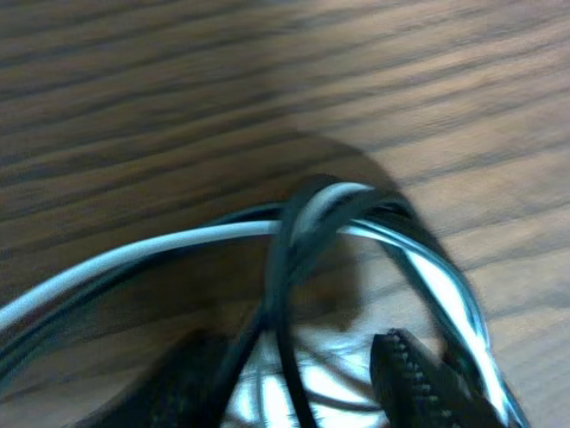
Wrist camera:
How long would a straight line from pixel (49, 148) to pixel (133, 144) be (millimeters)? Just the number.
18

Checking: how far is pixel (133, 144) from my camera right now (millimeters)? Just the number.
90

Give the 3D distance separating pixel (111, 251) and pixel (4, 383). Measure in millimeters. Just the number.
39

